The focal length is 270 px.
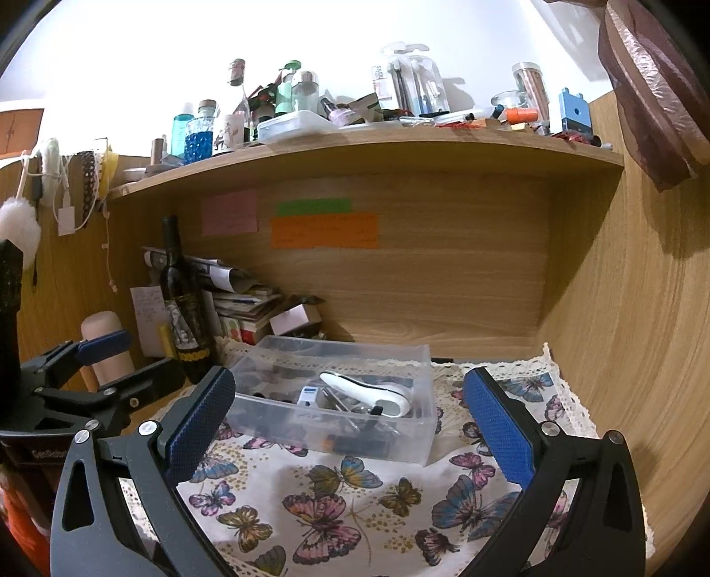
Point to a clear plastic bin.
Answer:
[417, 444]

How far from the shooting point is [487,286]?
444 mm

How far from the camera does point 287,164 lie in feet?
1.006

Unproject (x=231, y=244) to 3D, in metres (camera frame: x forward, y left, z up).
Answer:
(0.535, 0.244, 0.105)

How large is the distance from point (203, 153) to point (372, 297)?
0.372 meters

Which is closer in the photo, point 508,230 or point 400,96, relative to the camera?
point 400,96

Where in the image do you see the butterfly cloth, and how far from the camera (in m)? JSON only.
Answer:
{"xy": [355, 496], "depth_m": 0.220}

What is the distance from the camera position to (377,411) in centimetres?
32.9

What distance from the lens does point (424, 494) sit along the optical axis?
0.217 metres

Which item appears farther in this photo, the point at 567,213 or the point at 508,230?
the point at 508,230

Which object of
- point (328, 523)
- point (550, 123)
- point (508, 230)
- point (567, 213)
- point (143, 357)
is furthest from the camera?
point (143, 357)

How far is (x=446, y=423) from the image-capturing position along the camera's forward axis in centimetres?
31.4

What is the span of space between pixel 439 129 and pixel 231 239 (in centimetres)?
46.1

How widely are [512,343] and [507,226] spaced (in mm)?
224

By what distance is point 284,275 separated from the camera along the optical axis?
1.735ft

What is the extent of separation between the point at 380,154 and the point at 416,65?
0.233 m

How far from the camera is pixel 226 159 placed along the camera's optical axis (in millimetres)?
263

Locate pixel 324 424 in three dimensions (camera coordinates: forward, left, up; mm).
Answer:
(264, 24, -137)

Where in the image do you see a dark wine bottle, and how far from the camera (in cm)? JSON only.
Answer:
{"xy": [182, 310], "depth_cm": 37.7}

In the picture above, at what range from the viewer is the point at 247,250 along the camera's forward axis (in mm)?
531
